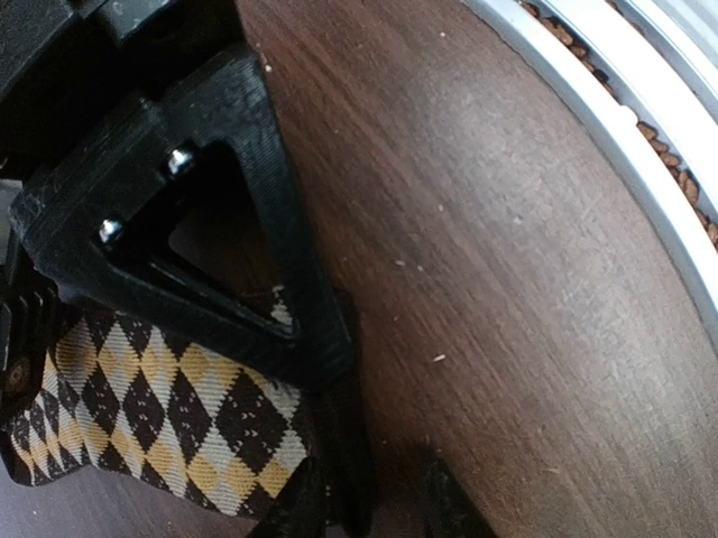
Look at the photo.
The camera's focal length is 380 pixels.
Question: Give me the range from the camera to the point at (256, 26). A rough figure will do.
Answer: Approximately 13cm

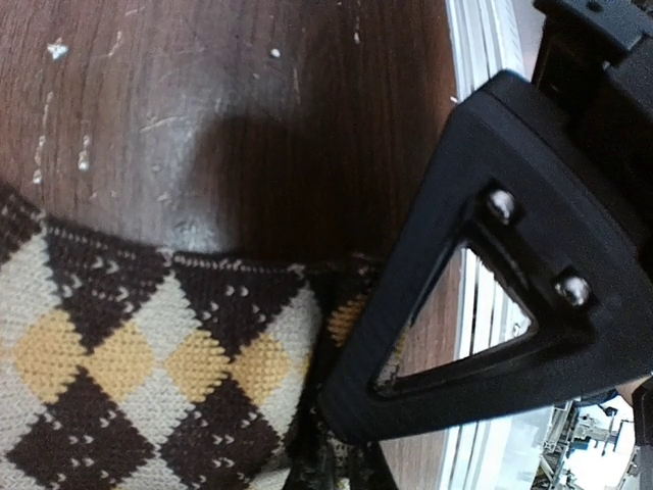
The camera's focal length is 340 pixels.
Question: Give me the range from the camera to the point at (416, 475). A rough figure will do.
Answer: Approximately 15cm

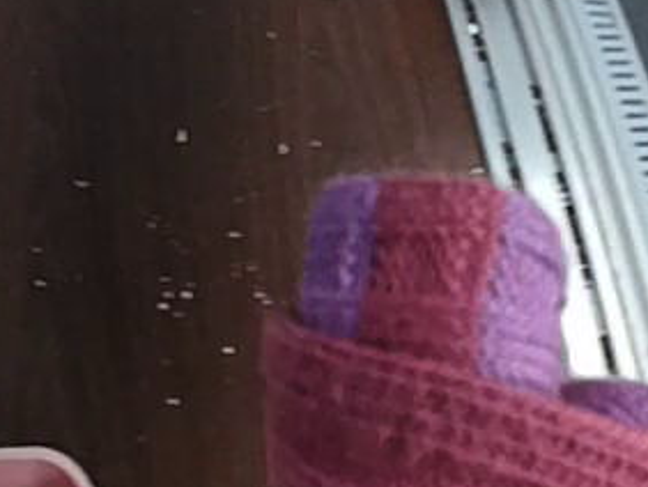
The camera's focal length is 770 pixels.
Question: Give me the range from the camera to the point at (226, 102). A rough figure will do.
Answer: Approximately 49cm

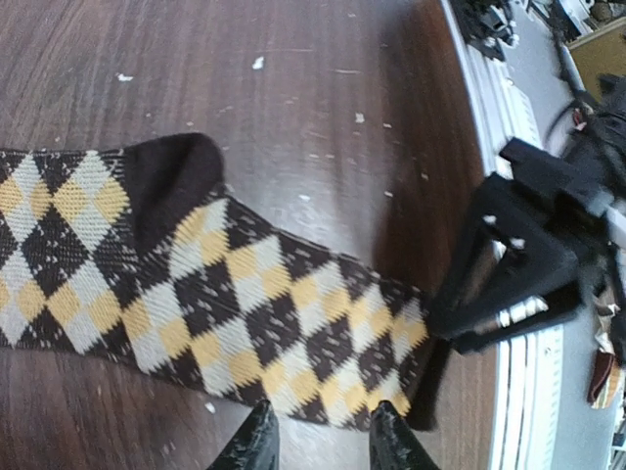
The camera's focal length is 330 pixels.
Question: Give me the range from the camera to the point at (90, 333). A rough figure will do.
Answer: Approximately 10cm

